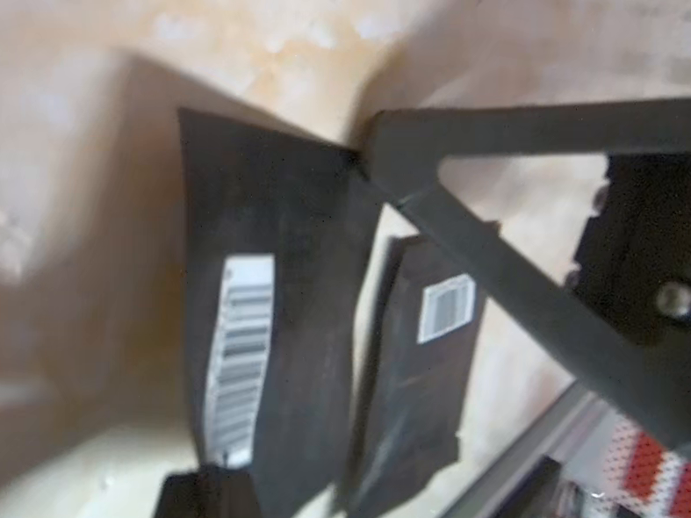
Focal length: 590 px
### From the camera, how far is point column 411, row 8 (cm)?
14.1 cm

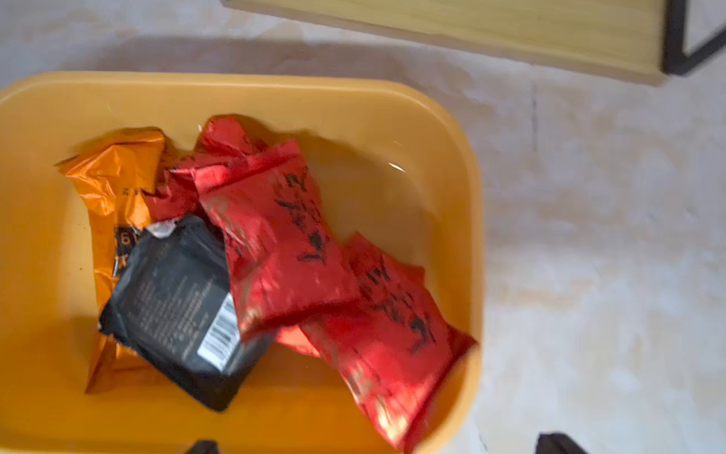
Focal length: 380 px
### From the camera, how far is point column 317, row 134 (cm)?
21.2 cm

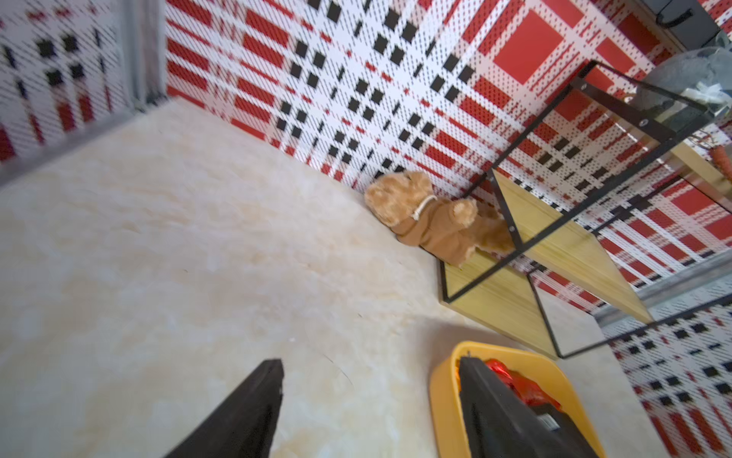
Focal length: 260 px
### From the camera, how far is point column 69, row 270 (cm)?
24.5 cm

